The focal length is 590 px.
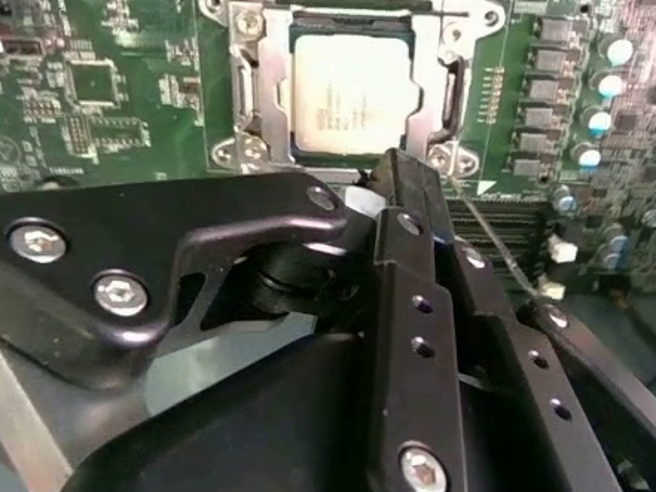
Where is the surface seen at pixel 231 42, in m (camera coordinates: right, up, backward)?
(-0.033, 0.069, -0.199)

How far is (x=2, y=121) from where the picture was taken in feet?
0.733

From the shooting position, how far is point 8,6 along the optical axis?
197 millimetres

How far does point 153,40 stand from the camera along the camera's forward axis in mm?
205

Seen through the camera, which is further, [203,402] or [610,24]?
[610,24]

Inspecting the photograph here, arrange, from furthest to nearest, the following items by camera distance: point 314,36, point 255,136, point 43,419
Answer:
point 255,136 → point 314,36 → point 43,419

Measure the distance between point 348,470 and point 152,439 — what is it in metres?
0.021

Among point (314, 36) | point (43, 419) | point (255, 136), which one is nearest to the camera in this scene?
point (43, 419)

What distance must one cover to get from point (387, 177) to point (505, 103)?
91mm

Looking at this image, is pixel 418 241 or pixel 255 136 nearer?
pixel 418 241

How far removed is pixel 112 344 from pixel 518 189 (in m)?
0.196

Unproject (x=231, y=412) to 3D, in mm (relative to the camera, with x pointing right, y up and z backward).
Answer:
(-11, -19, -69)

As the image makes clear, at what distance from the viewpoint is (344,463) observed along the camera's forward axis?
0.225 ft

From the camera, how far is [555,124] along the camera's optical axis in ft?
0.707

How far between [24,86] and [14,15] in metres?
0.027

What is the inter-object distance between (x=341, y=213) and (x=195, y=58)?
0.405ft

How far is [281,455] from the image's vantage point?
0.066m

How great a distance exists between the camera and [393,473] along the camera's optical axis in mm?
61

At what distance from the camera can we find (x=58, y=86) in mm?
215

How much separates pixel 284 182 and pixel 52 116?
0.150m

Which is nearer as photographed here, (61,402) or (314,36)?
(61,402)

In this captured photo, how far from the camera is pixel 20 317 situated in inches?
2.74

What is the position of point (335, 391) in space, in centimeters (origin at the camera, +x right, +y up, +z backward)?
(0.1, -1.9, -7.8)
